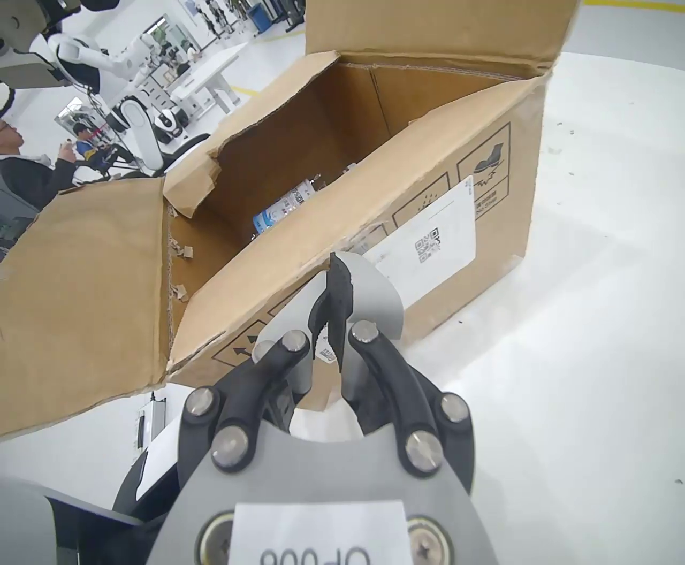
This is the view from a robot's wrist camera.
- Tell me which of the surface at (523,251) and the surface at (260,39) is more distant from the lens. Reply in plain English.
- The more distant is the surface at (260,39).
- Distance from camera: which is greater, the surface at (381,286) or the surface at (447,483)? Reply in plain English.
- The surface at (381,286).
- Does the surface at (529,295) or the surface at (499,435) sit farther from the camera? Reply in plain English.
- The surface at (529,295).
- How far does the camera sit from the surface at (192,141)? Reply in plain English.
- It's 78.7 in away.
